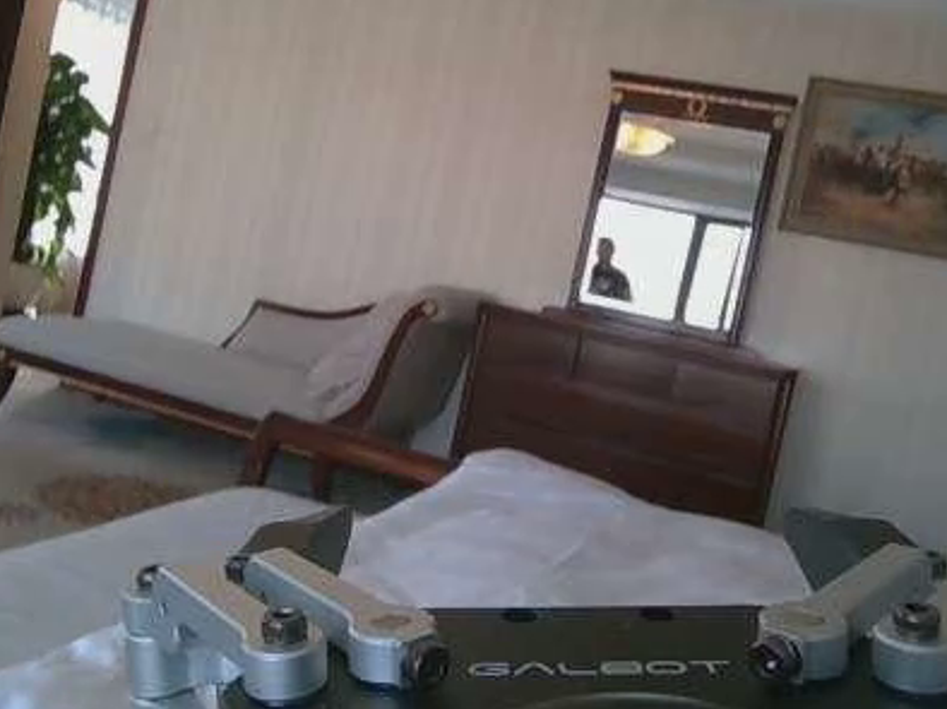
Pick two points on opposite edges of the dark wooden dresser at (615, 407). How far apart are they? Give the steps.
Real size ≈ 109.1 cm
Endpoints: (469, 375), (778, 444)
Apparent size = √((778 - 469)² + (444 - 375)²) = 317 px
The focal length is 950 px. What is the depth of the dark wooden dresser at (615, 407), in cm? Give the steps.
Depth = focal length × real size / apparent size = 950 × 109.1 / 317 = 327.0 cm
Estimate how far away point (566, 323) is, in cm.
331.7
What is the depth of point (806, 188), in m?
3.54
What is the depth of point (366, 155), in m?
4.03
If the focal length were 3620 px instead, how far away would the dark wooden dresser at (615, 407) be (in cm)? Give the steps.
Depth = focal length × real size / apparent size = 3620 × 109.1 / 317 = 1245.9 cm
